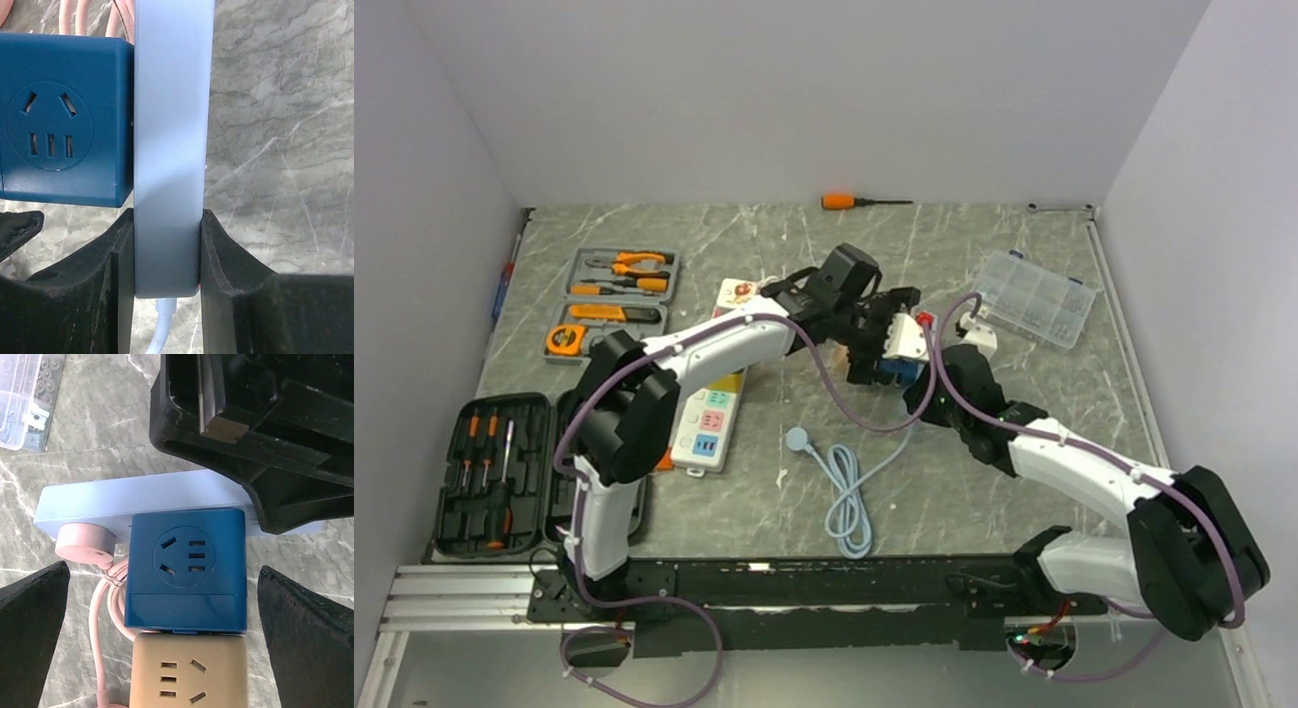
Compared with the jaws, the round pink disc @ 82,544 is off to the left.
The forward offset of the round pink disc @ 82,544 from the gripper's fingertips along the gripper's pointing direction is 3cm.
